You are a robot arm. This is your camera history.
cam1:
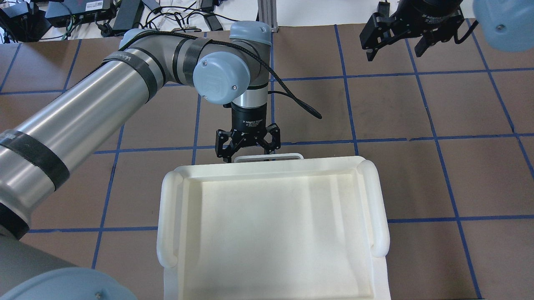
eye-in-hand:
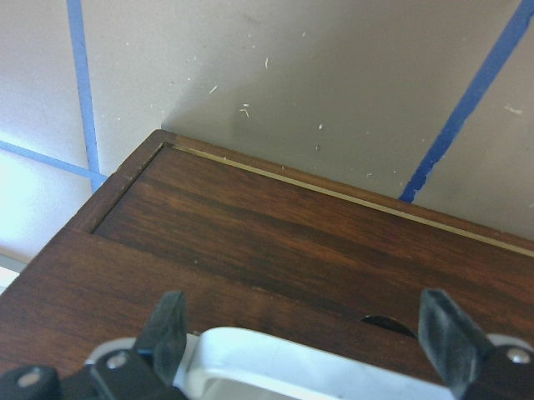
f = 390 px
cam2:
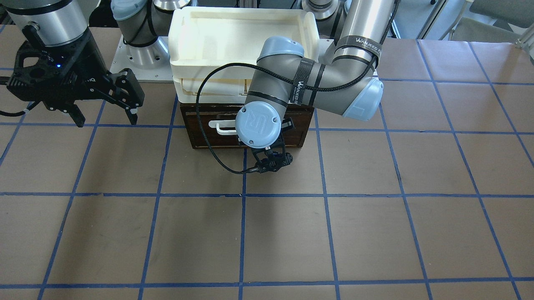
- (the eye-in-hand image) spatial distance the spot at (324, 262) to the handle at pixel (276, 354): 7.7 cm
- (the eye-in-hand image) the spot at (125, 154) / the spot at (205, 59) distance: 11.3 cm
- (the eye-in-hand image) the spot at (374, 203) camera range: 25.9 cm
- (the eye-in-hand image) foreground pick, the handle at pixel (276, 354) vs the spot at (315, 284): the handle at pixel (276, 354)
